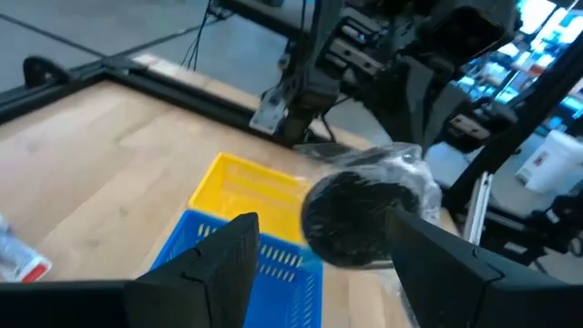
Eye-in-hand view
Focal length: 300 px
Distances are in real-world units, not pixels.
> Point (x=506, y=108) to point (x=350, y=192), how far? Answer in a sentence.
As the crow flies, point (x=506, y=108) to point (x=350, y=192) is 21.7 cm.
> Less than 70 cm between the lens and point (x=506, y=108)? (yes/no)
Yes.
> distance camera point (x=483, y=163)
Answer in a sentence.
The scene depth at point (x=483, y=163) is 54.5 cm.
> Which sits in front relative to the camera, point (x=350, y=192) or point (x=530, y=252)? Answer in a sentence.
Of point (x=350, y=192) and point (x=530, y=252), nearest the camera position is point (x=350, y=192).
